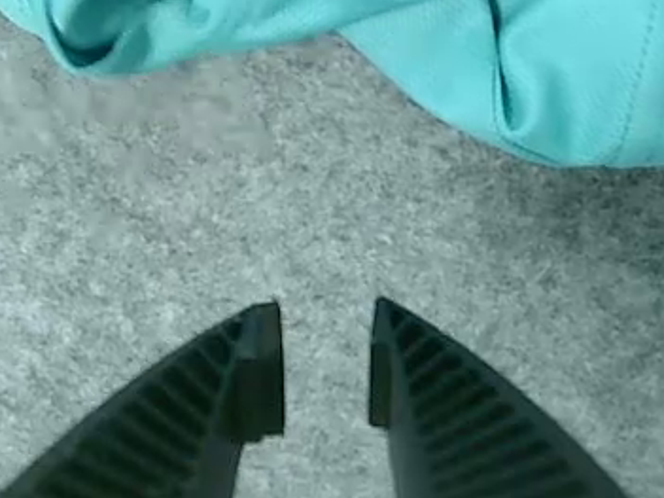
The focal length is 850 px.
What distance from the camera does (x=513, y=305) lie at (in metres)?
0.205

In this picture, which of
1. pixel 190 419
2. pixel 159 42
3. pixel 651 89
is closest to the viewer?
pixel 190 419

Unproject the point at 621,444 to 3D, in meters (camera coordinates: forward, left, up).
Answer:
(0.205, -0.068, -0.045)

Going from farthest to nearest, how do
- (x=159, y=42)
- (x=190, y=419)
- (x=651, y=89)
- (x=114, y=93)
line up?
(x=114, y=93), (x=159, y=42), (x=651, y=89), (x=190, y=419)

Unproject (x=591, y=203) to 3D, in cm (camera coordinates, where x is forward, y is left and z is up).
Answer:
(19.8, -6.0, 1.1)

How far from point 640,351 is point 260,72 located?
112 mm

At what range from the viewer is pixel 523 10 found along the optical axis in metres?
0.181

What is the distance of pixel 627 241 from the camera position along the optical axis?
0.198 m

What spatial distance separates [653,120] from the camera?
0.175m

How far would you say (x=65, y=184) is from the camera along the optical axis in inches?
8.71

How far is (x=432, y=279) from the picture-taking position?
20.8cm

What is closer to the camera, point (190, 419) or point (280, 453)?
point (190, 419)

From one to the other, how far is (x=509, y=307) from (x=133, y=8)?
0.112 metres

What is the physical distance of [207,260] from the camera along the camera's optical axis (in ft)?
0.714

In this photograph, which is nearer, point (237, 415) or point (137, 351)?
point (237, 415)

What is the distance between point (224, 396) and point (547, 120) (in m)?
0.101

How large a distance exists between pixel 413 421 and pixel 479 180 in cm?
10.6

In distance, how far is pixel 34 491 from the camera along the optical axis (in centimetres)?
9.4

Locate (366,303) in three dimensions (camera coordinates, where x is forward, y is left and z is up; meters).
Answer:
(0.212, -0.008, -0.013)

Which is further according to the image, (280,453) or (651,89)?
(280,453)

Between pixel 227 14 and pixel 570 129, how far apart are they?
0.258 feet

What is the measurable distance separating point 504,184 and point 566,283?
0.089 ft

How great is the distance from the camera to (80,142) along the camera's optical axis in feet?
0.718
